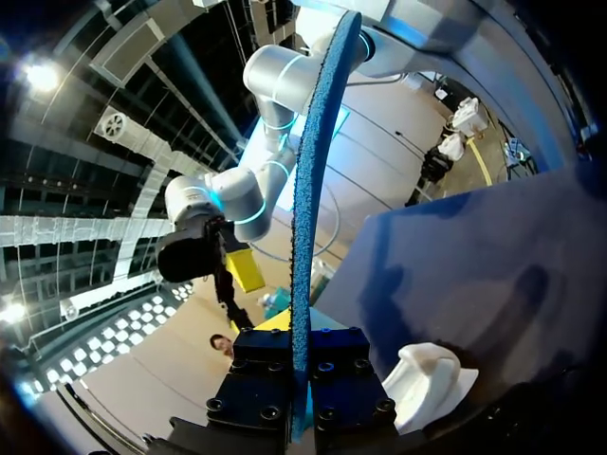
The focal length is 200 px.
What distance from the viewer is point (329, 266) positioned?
201.4 cm

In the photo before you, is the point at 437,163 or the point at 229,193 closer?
the point at 229,193

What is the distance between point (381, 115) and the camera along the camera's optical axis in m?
1.975

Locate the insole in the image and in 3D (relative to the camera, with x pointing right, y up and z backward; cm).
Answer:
(309, 189), at (0.2, 1.3, -5.9)

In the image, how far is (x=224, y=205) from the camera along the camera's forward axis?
390mm

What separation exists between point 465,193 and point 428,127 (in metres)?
2.367

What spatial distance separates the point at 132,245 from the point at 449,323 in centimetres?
719.8

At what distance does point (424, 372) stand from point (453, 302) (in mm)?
179

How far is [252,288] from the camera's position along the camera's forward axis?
167mm

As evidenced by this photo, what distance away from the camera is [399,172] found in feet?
6.763

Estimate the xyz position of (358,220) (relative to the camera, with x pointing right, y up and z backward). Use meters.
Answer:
(0.636, 0.135, -2.205)

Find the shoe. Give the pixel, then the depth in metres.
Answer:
(429, 379), 0.133 metres

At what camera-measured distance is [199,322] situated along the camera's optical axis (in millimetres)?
2209

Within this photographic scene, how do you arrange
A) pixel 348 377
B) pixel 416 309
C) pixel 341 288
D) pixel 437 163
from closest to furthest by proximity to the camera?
pixel 348 377 < pixel 416 309 < pixel 341 288 < pixel 437 163

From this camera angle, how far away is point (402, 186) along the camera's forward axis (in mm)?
2098

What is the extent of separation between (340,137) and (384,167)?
60.8cm

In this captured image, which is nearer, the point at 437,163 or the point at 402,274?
the point at 402,274

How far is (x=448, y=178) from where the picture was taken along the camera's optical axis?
1.646 m

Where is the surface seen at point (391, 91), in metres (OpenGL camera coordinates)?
(1.133, 1.786, -1.891)
